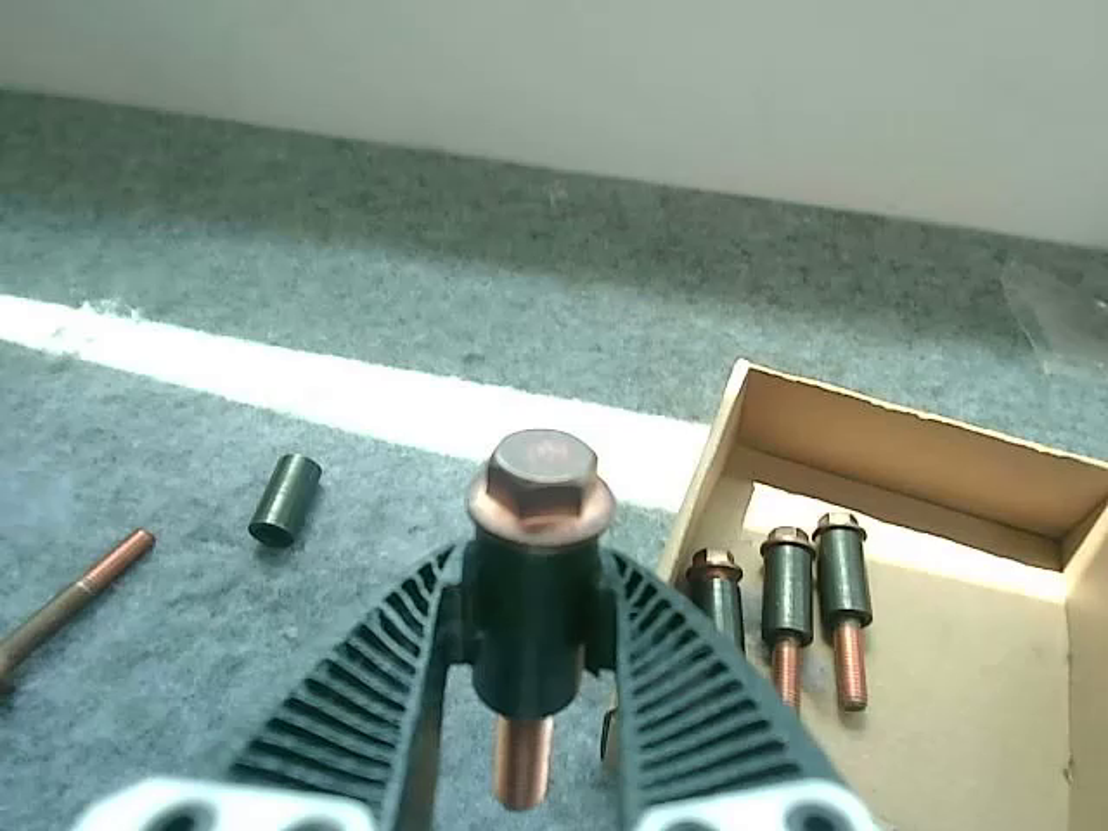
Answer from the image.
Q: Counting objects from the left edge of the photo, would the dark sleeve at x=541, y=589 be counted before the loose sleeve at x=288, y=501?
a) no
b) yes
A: a)
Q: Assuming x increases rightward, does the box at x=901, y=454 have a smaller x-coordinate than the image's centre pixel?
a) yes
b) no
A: b)
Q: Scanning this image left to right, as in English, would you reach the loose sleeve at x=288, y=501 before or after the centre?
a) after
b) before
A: b)
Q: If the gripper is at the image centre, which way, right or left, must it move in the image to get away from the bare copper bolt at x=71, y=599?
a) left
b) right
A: b)
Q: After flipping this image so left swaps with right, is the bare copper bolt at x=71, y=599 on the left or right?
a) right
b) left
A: a)
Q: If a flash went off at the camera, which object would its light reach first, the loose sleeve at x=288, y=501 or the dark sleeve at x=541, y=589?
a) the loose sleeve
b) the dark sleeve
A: b)
